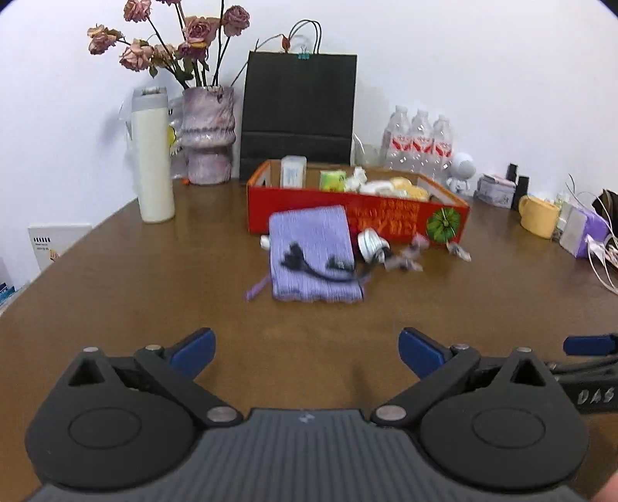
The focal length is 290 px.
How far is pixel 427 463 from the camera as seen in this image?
0.136 ft

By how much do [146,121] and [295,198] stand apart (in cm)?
26.1

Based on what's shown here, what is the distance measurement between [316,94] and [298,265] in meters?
0.437

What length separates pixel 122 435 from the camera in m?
0.043

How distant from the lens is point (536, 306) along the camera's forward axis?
278 mm

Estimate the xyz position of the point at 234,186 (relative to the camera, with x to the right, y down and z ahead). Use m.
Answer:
(-0.170, -0.169, 0.640)

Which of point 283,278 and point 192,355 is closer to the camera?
point 192,355

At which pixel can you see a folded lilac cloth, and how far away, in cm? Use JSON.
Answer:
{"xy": [313, 254], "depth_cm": 33.2}

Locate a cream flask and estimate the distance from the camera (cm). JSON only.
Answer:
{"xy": [153, 154], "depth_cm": 37.8}

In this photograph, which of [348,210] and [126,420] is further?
[348,210]

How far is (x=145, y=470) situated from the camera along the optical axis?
3.6cm

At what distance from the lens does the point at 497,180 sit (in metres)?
0.681

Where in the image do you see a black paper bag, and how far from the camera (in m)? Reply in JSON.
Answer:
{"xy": [297, 112], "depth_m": 0.575}

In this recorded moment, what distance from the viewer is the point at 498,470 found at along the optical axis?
0.034 metres

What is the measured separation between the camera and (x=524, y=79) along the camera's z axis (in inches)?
22.65

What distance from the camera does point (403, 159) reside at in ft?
2.247

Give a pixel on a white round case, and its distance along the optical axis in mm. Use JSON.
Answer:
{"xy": [370, 243], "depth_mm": 334}

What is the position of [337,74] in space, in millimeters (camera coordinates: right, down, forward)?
(65, -401, 532)

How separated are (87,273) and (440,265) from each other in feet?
1.510

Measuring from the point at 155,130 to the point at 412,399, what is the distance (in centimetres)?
45.7

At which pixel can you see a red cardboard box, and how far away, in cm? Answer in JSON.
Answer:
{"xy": [386, 222], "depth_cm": 38.6}
